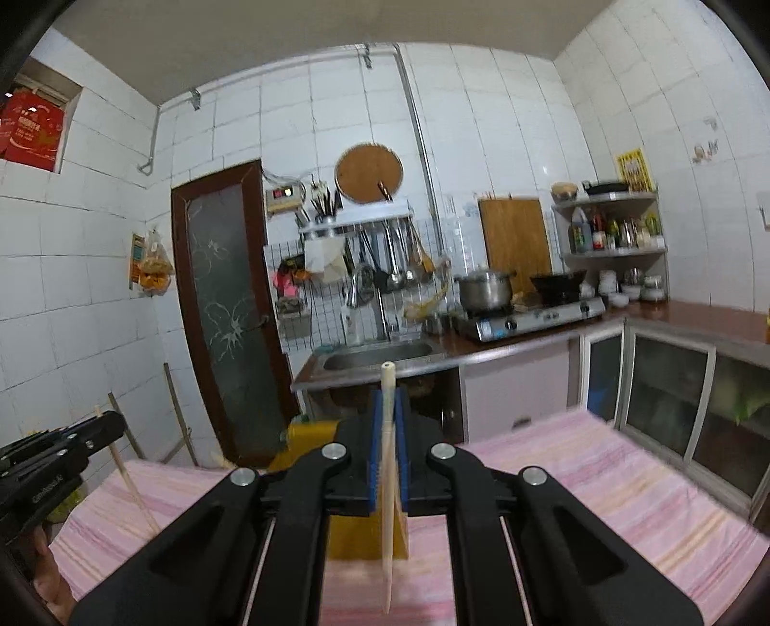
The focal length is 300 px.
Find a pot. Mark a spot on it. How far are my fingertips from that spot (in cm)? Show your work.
Where the fingertips would meet: pixel (388, 398), depth ≈ 12.9 cm
Pot: pixel (485, 290), depth ≈ 120.3 cm
Ahead = object depth - fingertip depth = 120.3 - 12.9 = 107.4 cm
Right of the fingertips ≈ 41.8 cm
Down from the fingertips ≈ -14.8 cm
Total distance = sqrt(ahead^2 + right^2 + down^2) = sqrt(107.4^2 + 41.8^2 + (-14.8)^2) = 116.2 cm
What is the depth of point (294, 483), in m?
0.06
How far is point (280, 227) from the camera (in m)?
1.49
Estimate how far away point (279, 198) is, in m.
1.45
